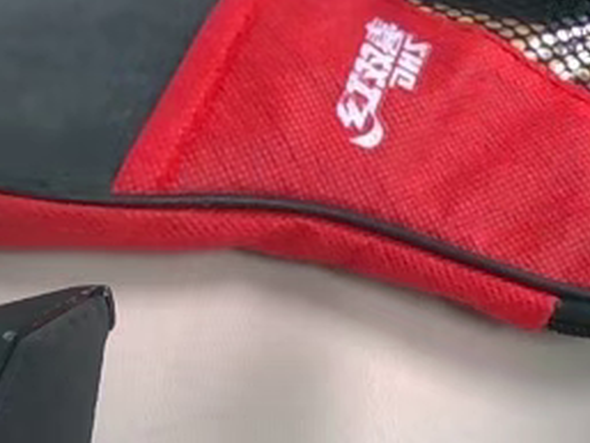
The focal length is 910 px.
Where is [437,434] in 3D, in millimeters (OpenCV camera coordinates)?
(29, 44, 182)

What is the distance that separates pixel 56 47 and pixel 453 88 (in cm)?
9.1

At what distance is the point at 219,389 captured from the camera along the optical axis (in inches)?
7.06

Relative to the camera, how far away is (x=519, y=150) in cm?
20.5

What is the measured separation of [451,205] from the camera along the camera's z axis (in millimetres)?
195

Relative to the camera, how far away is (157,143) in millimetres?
191

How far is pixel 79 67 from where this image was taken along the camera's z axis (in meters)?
0.204

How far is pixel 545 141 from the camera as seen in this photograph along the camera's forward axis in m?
0.208

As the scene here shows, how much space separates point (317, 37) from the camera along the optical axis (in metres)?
0.215

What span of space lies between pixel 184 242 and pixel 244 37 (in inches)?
2.18

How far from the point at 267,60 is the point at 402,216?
1.96 inches

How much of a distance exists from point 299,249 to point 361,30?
6.0cm

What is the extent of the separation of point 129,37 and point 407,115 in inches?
2.62

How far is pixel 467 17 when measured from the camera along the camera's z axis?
22.8cm

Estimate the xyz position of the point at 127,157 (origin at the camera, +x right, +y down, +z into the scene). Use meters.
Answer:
(-0.035, -0.014, 0.193)

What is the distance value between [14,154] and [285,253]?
2.33 inches

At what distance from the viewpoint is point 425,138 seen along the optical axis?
20.3 centimetres

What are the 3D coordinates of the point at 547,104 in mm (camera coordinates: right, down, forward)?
(60, -28, 214)
